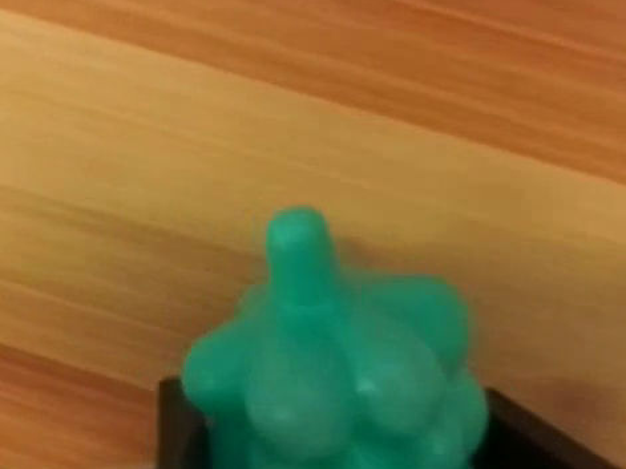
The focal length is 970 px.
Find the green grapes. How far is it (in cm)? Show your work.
Position in the image: (356, 432)
Endpoints: (210, 427), (481, 435)
Size in the image = sqrt((481 - 210)^2 + (435 - 427)^2) = 271 px
Physical size: about 4.0 cm
Distance from the camera = focal length * physical size / size in the image = 970 * 4.0 / 271 = 14.3 cm
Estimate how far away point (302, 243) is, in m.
0.142
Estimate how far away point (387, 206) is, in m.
0.166
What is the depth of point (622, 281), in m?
0.164
